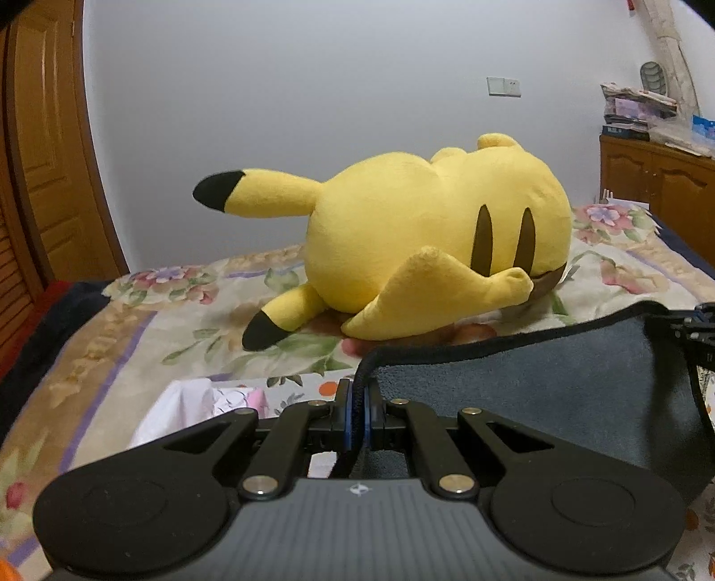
> How far off is the towel at (x=536, y=393) from whoever took this picture?
about 17.9 cm
> How far apart, point to point, are point (x=298, y=52) and the towel at (x=536, y=393)?
about 146.7 cm
> Point (x=239, y=112) or point (x=428, y=368): which one is farther away from the camera?
point (x=239, y=112)
> What's the distance from my viewpoint to point (x=298, y=52)?
about 106.2 cm
> How far off is point (x=254, y=355) from whoever took this picture?
about 42.8 cm
> Find the depth of point (x=153, y=236).
about 139.2 cm
